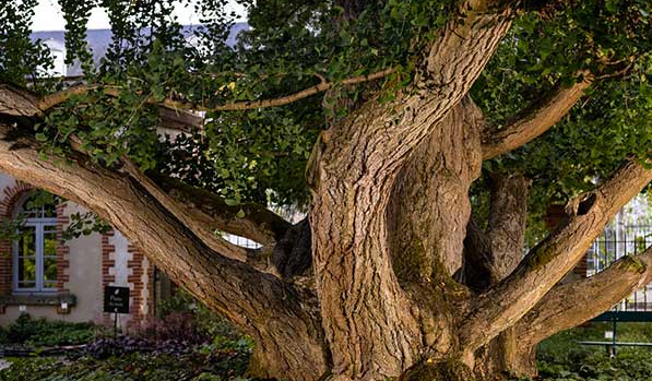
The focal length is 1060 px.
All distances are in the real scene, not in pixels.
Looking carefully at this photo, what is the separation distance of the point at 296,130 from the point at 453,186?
1989 mm

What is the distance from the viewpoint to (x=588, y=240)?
29.6ft

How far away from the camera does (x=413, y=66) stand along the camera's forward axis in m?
6.58

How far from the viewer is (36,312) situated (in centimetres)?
1946

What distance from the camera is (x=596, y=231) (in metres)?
9.08

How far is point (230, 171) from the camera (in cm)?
753

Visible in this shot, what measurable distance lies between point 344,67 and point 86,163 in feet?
8.24

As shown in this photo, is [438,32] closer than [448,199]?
Yes

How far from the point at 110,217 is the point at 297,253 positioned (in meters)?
1.76

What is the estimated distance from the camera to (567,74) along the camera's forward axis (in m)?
7.10

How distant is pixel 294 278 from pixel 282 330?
0.48m

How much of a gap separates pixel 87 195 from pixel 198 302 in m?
9.86

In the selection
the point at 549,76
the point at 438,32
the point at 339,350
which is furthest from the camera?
the point at 549,76

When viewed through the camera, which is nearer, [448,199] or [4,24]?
[448,199]

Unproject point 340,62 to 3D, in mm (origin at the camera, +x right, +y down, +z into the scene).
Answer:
(85, -767, 6348)

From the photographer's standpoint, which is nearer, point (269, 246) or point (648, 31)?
point (648, 31)

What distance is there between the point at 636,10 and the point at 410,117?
158 cm

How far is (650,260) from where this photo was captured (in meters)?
9.50

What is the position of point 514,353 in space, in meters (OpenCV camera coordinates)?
(1.68, 1.45, 9.41)

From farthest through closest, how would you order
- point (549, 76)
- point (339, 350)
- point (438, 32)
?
point (549, 76)
point (339, 350)
point (438, 32)

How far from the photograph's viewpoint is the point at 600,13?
6531 millimetres

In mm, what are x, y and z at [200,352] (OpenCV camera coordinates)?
(-1332, 1717, 11405)

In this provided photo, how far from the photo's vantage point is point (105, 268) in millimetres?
18804
